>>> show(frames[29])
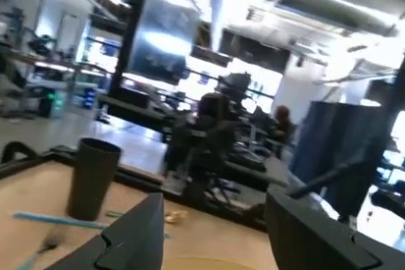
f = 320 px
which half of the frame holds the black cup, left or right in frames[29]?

Left.

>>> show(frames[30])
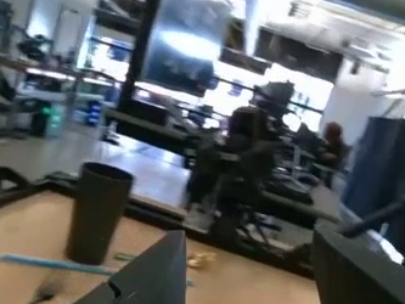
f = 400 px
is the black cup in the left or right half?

Left.

